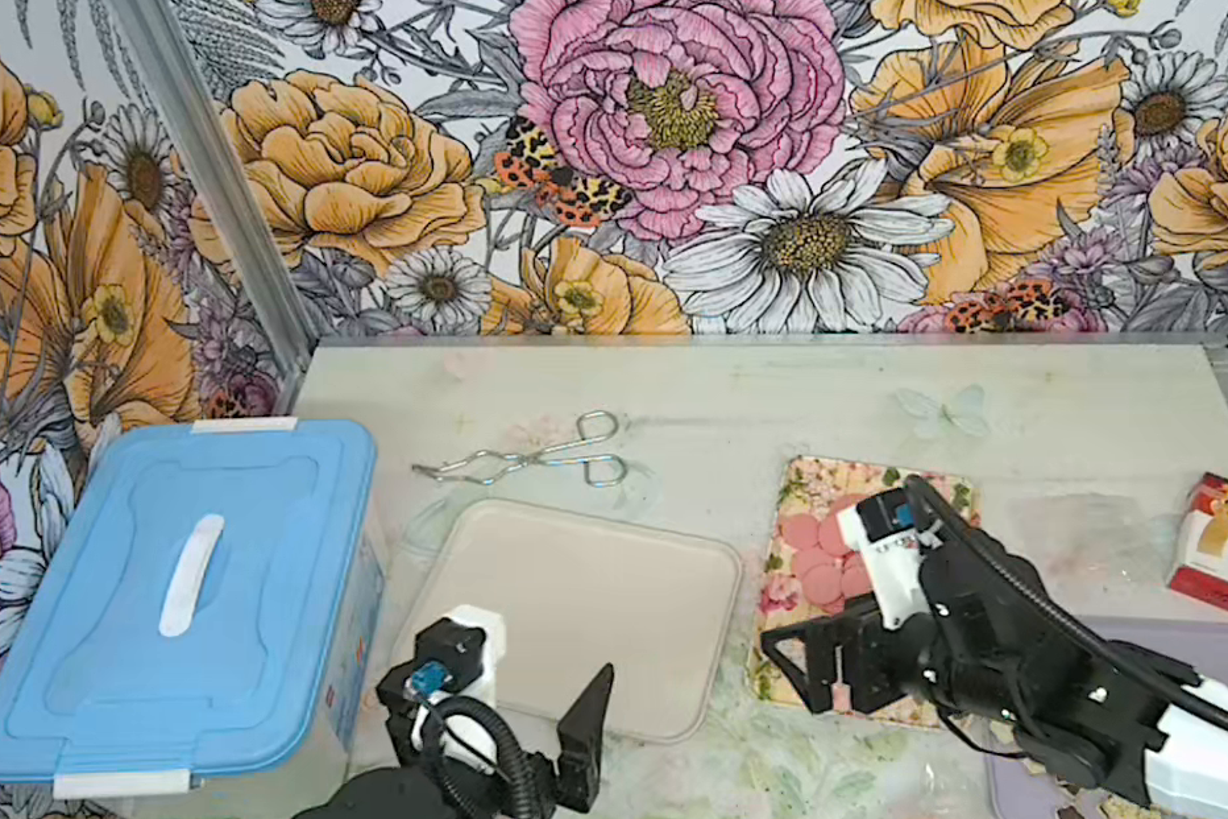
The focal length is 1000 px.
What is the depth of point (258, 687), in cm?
75.4
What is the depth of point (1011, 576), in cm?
52.2
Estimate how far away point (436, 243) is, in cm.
118.0
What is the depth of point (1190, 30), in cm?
97.8
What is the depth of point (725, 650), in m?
0.959
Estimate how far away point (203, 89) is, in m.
1.005
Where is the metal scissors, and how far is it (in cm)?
(593, 430), 115.6 cm
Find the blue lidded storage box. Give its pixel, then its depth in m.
(203, 635), 0.788 m
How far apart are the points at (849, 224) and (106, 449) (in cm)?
78.7
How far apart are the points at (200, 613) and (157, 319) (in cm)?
34.8
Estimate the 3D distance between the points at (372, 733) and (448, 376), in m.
0.455
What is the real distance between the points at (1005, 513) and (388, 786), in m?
0.753
